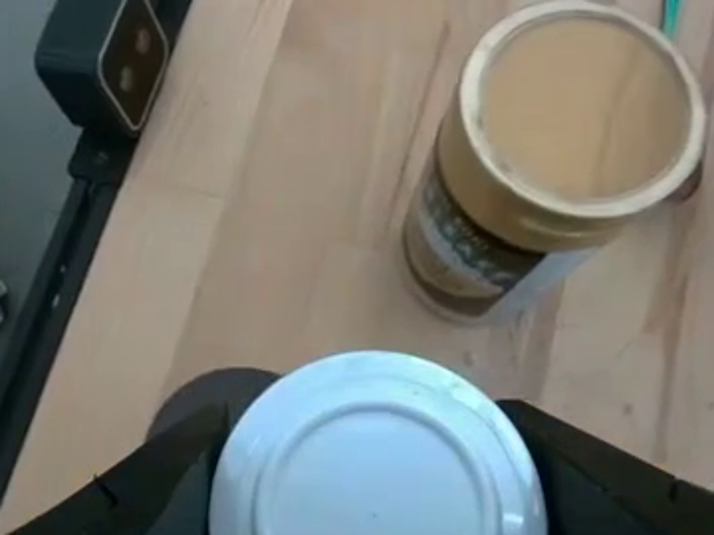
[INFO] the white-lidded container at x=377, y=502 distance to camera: 3.3 in
